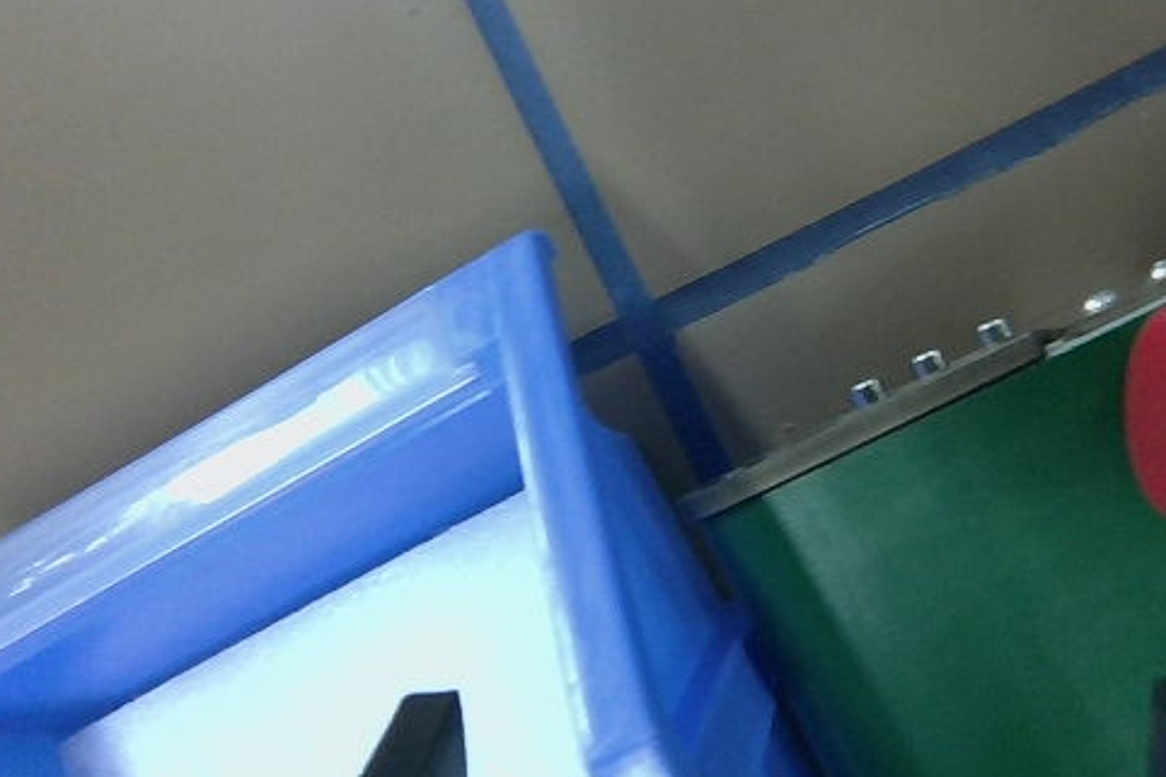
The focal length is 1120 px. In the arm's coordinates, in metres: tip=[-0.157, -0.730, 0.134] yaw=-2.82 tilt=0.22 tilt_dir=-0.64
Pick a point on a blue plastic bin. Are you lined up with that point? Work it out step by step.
Blue plastic bin: pixel (439, 415)
Spot straight below the gripper: (817, 619)
Error right in the picture ≈ -0.081 m
Error up in the picture ≈ 0.042 m
Picture right, in the arm's axes = (cos(yaw), sin(yaw)) = (cos(-2.82), sin(-2.82)) = (-0.949, -0.316)
Picture up, in the arm's axes = (-sin(yaw), cos(yaw)) = (0.316, -0.949)
Move = error right × picture right + error up × picture up = -0.081 × (-0.949, -0.316) + 0.042 × (0.316, -0.949) = (0.090, -0.014) m
Target = tip + move = (-0.157, -0.730) + (0.090, -0.014) = (-0.067, -0.744) m
Distance to move = √(0.090² + (-0.014)²) = 0.091 m
Lined up (within 0.02 m)? 0.091 ≥ 0.02, so no
